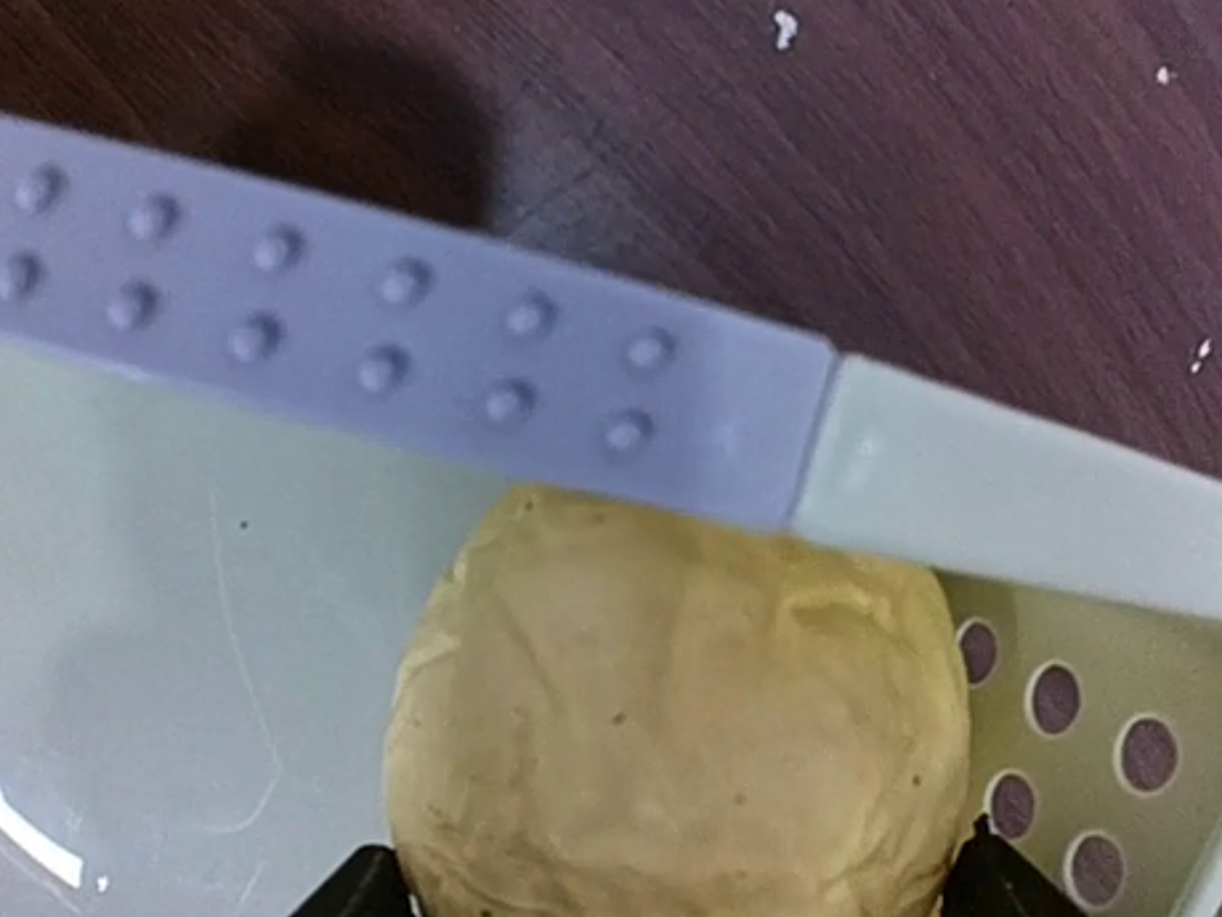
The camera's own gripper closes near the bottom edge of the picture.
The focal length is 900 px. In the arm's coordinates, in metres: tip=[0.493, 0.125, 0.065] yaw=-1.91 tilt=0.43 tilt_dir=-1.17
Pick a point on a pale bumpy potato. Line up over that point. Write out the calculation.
Pale bumpy potato: pixel (684, 777)
Where the gripper would land: (683, 894)
Gap right in the image: about -0.005 m
Gap up in the image: about 0.025 m
Image right, in the arm's axes = (cos(yaw), sin(yaw)) = (cos(-1.91), sin(-1.91)) = (-0.333, -0.943)
Image up, in the arm's axes = (-sin(yaw), cos(yaw)) = (0.943, -0.333)
Move = gap right * image right + gap up * image up = -0.005 * (-0.333, -0.943) + 0.025 * (0.943, -0.333) = (0.025, -0.004) m
New position = tip + move = (0.493, 0.125) + (0.025, -0.004) = (0.518, 0.121) m
Length of the move = sqrt(0.025^2 + (-0.004)^2) = 0.025 m
Already lined up (within 0.02 m)? 0.025 >= 0.02, so no
